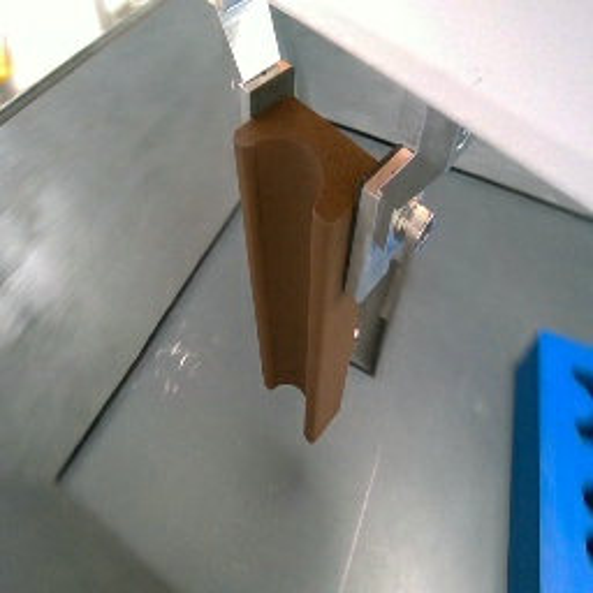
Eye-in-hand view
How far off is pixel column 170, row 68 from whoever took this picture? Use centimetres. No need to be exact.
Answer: Its depth is about 45 centimetres.
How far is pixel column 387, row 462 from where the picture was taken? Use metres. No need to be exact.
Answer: Its depth is about 0.33 metres.
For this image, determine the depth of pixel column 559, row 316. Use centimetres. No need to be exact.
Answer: 39 centimetres or so.
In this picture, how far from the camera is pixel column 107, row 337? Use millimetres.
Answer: 360 millimetres or so.
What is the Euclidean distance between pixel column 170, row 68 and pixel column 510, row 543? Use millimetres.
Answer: Close to 514 millimetres.
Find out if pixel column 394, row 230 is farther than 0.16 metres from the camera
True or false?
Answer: false
